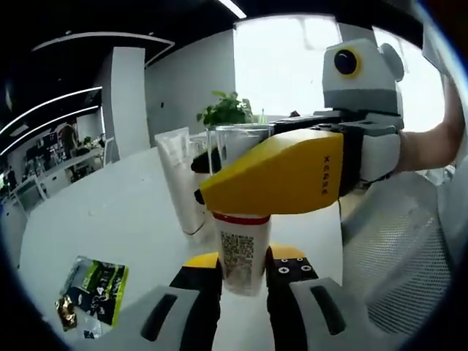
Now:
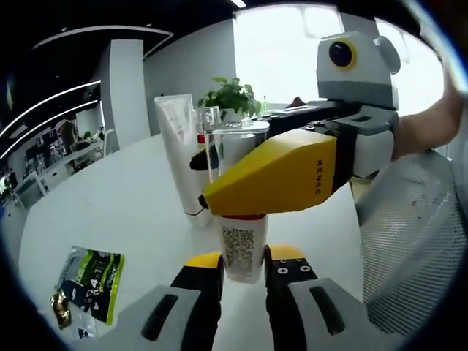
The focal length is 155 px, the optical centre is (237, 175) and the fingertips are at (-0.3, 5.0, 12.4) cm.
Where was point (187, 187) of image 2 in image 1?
[185, 210]
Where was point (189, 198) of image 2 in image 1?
[187, 219]
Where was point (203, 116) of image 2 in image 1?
[199, 147]
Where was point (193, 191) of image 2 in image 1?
[191, 213]
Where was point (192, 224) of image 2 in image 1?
[189, 240]
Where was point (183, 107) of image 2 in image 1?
[181, 140]
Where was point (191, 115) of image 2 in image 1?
[188, 147]
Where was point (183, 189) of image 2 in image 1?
[181, 210]
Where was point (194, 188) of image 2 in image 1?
[191, 209]
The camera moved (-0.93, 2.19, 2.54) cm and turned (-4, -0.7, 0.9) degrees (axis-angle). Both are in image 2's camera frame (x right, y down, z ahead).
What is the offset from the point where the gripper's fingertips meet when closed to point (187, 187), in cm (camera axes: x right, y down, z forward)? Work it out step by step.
Match in image 1: (185, 210)
Lens distortion: too large to triangulate
Estimated depth ≈ 18.6 cm
Right of the camera ≈ -6.2 cm
Down from the camera ≈ 1.5 cm
Offset = (right, down, depth) - fingertips = (-6.2, 1.5, 18.6) - (-0.3, 5.0, 12.4) = (-5.9, -3.5, 6.2) cm
Between the fingers? no
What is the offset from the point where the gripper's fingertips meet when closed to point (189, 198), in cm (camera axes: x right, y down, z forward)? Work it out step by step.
Match in image 1: (187, 219)
Lens distortion: too large to triangulate
Estimated depth ≈ 19.3 cm
Right of the camera ≈ -6.2 cm
Down from the camera ≈ 3.0 cm
Offset = (right, down, depth) - fingertips = (-6.2, 3.0, 19.3) - (-0.3, 5.0, 12.4) = (-5.9, -2.0, 6.9) cm
Between the fingers? no
